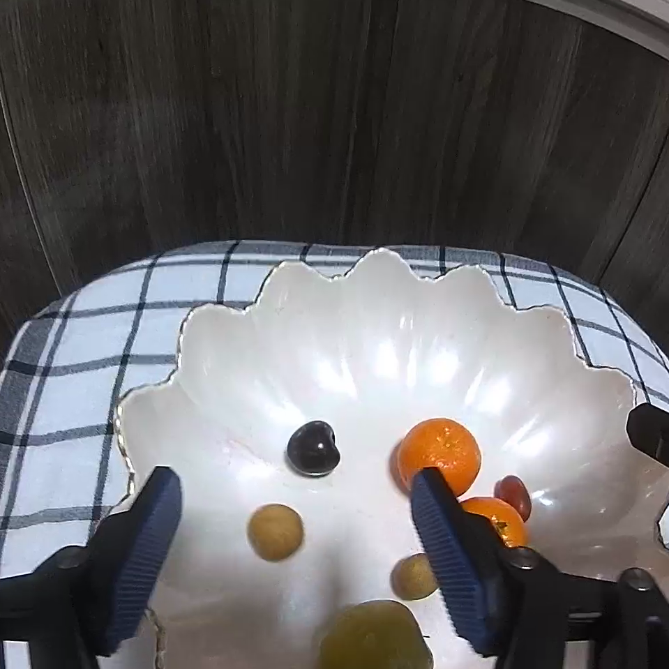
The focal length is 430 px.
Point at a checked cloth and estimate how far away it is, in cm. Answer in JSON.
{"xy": [47, 473], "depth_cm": 21.7}
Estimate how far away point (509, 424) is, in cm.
25.0
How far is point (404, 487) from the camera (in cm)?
22.5
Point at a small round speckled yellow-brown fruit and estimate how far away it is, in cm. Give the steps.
Pixel: (275, 529)
Endpoints: (247, 532), (303, 532)
Apparent size = 303 − 247 = 56 px
Real size ≈ 2.6 cm
Distance from the camera = focal length × real size / apparent size = 430 × 2.6 / 56 = 20.0 cm
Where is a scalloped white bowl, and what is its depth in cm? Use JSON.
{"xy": [376, 350], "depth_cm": 26.4}
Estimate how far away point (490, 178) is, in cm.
44.5
